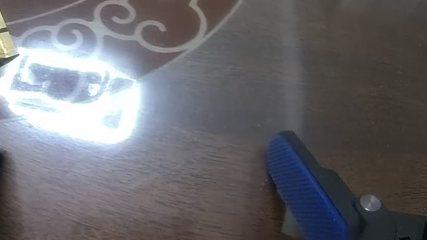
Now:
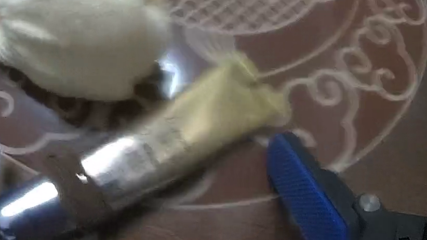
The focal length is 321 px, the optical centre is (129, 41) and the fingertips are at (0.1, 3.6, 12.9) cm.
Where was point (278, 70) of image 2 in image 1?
[24, 19]
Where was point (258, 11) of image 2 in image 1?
out of view
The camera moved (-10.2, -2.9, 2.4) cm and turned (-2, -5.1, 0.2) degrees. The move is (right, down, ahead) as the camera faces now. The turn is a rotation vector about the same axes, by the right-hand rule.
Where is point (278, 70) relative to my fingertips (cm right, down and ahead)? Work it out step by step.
Match in image 1: (24, 19)
Lens distortion: large, but it mostly cancels out here
Corrected for the turn = (24, 19) rotated by (2, 5.1, -0.2) degrees = (54, 9)
Shift in x = 54 − 278 = -224 px
Pixels from centre = 54 − 129 = -75 px
Depth = (focal length × move right − pixels from centre × move ahead) / shift = (321 × (-10.2) − (-75) × 2.4) / (-224) = (-3274.2 − (-180)) / (-224) = -3094.2 / (-224) = 13.8 cm
Right of the camera ≈ 6.9 cm
Down from the camera ≈ 1.4 cm
From the fingertips = (right, down, depth) − fingertips = (6.9, 1.4, 13.8) − (0.1, 3.6, 12.9) = (6.8, -2.2, 0.9) cm
Between the fingers? no
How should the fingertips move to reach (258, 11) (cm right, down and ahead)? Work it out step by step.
Match in image 1: out of view, so can't triangulate
Estimated depth ≈ 14.8 cm
Right of the camera ≈ 6.3 cm
Down from the camera ≈ -1.5 cm
From the fingertips = (right, down, depth) − fingertips = (6.3, -1.5, 14.8) − (0.1, 3.6, 12.9) = (6.2, -5.1, 1.9) cm
Between the fingers? no
